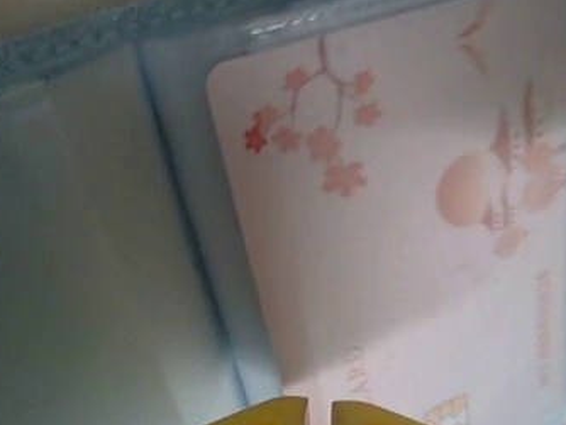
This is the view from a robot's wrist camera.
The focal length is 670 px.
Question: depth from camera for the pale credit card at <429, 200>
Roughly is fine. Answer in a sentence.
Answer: The camera sees the pale credit card at <429, 200> at a depth of 10 centimetres.

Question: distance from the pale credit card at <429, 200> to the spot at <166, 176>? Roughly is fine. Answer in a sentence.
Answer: Between the pale credit card at <429, 200> and the spot at <166, 176>, the distance is 4 centimetres.

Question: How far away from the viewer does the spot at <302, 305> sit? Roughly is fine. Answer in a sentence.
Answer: The camera is separated from the spot at <302, 305> by 10 centimetres.

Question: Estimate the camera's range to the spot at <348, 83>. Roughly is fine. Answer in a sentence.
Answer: From the lens, the spot at <348, 83> is about 9 centimetres away.

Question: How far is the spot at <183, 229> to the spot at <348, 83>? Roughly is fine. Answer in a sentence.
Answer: The straight-line distance between the spot at <183, 229> and the spot at <348, 83> is 3 centimetres.

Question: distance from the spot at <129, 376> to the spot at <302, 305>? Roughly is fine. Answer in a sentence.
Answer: The estimated distance from the spot at <302, 305> to the spot at <129, 376> is 3 centimetres.

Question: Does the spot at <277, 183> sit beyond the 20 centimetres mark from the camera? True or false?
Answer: false

